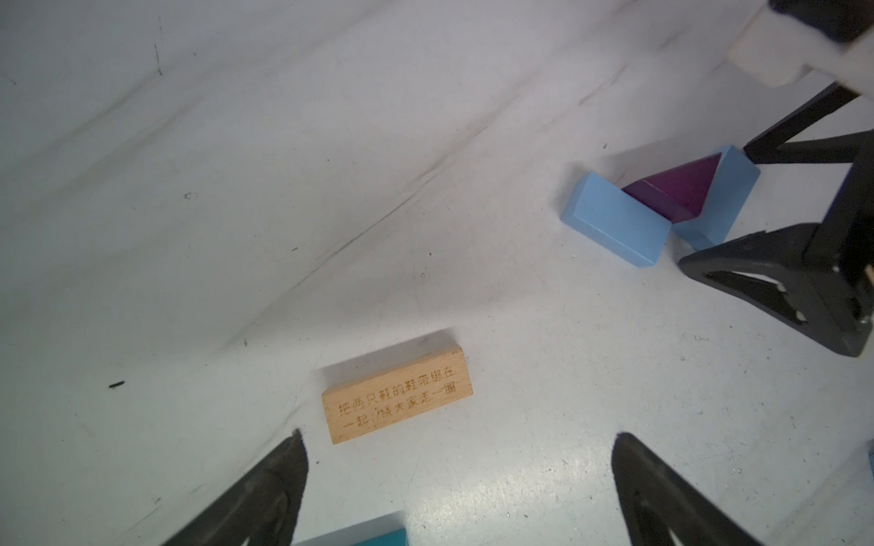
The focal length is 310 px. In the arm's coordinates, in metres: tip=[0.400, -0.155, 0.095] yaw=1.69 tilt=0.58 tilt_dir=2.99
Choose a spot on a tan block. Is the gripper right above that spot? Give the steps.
Tan block: pixel (398, 396)
Going straight down, the gripper lands at: (425, 387)
Error right in the picture ≈ -0.014 m
Error up in the picture ≈ -0.003 m
Picture right, in the arm's axes = (cos(yaw), sin(yaw)) = (cos(1.69), sin(1.69)) = (-0.119, 0.993)
Picture up, in the arm's axes = (-sin(yaw), cos(yaw)) = (-0.993, -0.119)
Move = error right × picture right + error up × picture up = -0.014 × (-0.119, 0.993) + (-0.003) × (-0.993, -0.119) = (0.005, -0.014) m
New position = tip + move = (0.400, -0.155) + (0.005, -0.014) = (0.405, -0.169) m
Distance to move = √(0.005² + (-0.014)²) = 0.015 m
Lined up (within 0.02 m)? 0.015 < 0.02, so yes
